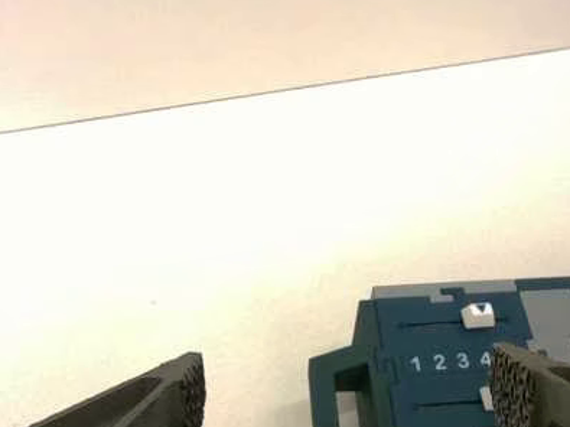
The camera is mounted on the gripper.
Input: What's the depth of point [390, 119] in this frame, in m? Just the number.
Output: 0.636
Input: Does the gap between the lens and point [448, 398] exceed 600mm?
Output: no
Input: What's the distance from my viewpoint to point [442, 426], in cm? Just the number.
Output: 34.6
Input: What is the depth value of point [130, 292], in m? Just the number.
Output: 0.509
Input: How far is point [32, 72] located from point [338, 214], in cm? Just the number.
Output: 30.5
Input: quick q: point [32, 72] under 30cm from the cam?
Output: no
